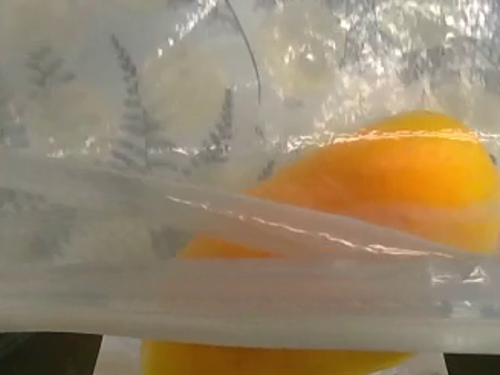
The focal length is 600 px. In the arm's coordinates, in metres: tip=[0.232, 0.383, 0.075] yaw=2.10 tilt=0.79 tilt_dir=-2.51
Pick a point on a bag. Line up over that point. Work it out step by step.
Bag: pixel (23, 115)
Going straight down, the gripper lands at: (287, 262)
Offset right in the image ≈ -0.091 m
Offset up in the image ≈ 0.050 m
Image right, in the arm's axes = (cos(yaw), sin(yaw)) = (cos(2.10), sin(2.10)) = (-0.505, 0.863)
Image up, in the arm's axes = (-sin(yaw), cos(yaw)) = (-0.863, -0.505)
Move = offset right · image right + offset up · image up = -0.091 · (-0.505, 0.863) + 0.050 · (-0.863, -0.505) = (0.003, -0.104) m
Goal = tip + move = (0.232, 0.383) + (0.003, -0.104) = (0.235, 0.279) m
Distance to move = √(0.003² + (-0.104)²) = 0.104 m
Lined up to begin with (within 0.02 m)? 0.104 ≥ 0.02, so no
